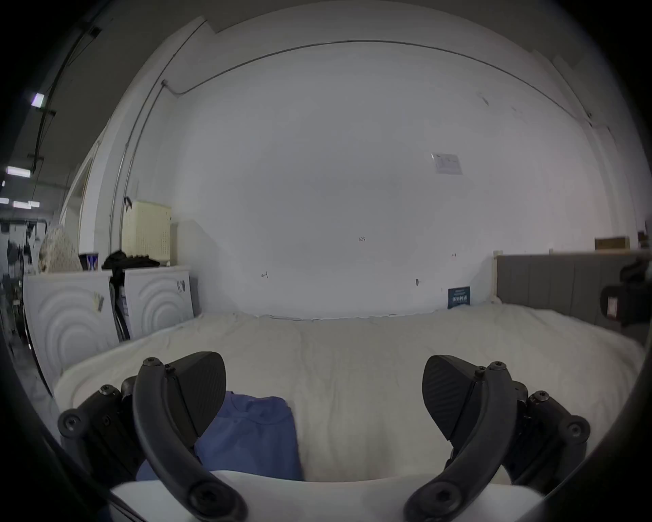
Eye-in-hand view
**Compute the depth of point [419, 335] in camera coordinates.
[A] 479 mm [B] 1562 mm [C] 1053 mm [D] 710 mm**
D

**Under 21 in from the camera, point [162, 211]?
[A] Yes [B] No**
B

